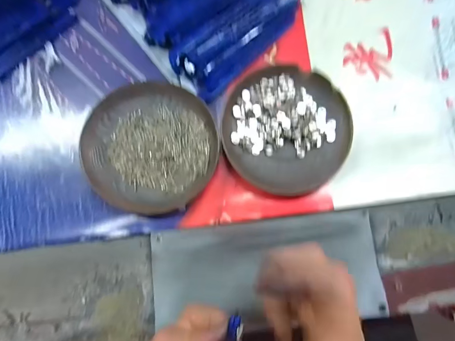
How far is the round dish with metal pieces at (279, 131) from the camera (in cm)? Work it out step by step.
Opposite edges: (220, 130), (353, 130)
Actual size ≈ 12.1 cm
Apparent size = 353 − 220 = 133 px
Focal length ≈ 280 px
Distance from the camera = focal length × actual size ÷ apparent size = 280 × 12.1 ÷ 133 = 25.5 cm
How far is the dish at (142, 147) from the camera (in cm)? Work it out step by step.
Opposite edges: (79, 148), (219, 148)
Actual size ≈ 12.6 cm
Apparent size = 219 − 79 = 140 px
Distance from the camera = focal length × actual size ÷ apparent size = 280 × 12.6 ÷ 140 = 25.2 cm
